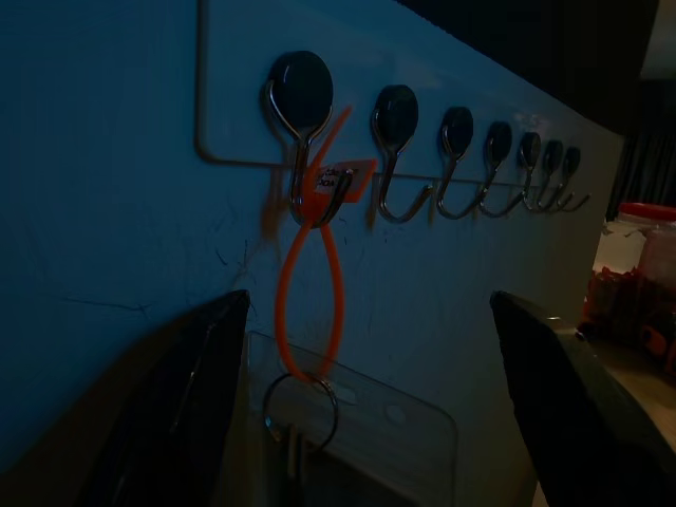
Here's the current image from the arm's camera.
how far away is the point at (111,60) from the point at (174,181)
Give it in cm.
2.7 cm.
From this vantage point, how far off is the point at (111,60)?
a: 13.6 cm b: 8.1 cm c: 4.8 cm
b: 8.1 cm
Guess how far the point at (399,249) is from the lens.
a: 38.6 cm b: 18.1 cm
b: 18.1 cm
depth of the point at (108,352)
a: 9.6 cm b: 2.3 cm c: 19.6 cm d: 4.7 cm
a: 9.6 cm
Find the distance between the point at (108,352) and the point at (399,249).
a: 23.8 cm b: 11.9 cm
b: 11.9 cm
I want to know how far the point at (174,181) is from the camera.
a: 6.6 cm b: 4.5 cm c: 9.7 cm
c: 9.7 cm
What is the distance between the camera and the point at (187,190)?
a: 2.3 cm b: 4.8 cm c: 10.1 cm d: 20.9 cm
c: 10.1 cm
